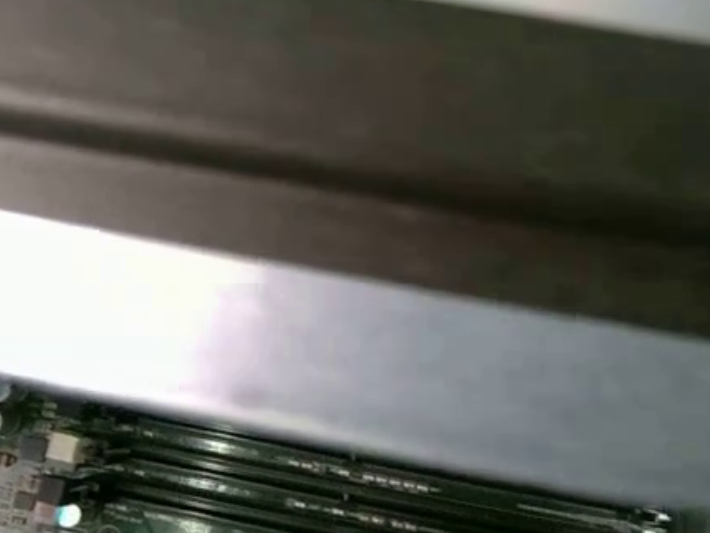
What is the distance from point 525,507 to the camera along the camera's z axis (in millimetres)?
157

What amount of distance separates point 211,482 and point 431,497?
57mm

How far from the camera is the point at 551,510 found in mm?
160

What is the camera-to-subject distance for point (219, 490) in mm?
169

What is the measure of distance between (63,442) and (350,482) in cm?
7.0

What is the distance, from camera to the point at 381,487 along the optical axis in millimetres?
165

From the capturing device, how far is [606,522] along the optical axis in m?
0.15

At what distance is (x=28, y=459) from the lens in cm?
17.5

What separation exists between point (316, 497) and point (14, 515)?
8.0cm

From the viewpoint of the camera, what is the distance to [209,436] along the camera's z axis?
16.7 centimetres

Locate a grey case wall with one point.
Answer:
(407,366)

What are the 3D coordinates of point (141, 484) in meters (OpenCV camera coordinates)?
(-0.055, 0.057, 0.170)

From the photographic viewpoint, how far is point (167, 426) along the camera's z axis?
0.17 metres

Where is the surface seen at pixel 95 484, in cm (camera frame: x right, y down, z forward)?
(-6.5, 5.5, 16.4)
